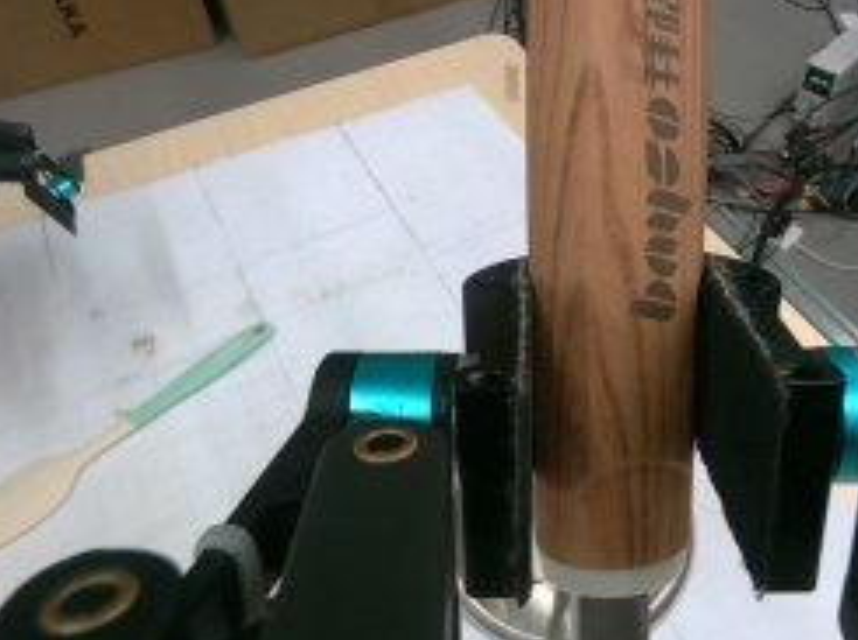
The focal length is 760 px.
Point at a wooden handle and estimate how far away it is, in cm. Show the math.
Position in the image: (614, 15)
Endpoints: (530, 236), (698, 236)
Size in pixels = 698 - 530 = 168 px
Actual size ~ 2.1 cm
Depth = focal length * actual size / size in pixels = 760 * 2.1 / 168 = 9.5 cm
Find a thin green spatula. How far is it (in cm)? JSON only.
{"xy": [12, 508], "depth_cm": 44.2}
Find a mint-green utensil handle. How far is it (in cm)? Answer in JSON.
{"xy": [250, 340], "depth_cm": 52.1}
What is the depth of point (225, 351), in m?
0.515
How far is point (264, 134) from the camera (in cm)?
70.3
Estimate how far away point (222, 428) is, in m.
0.479
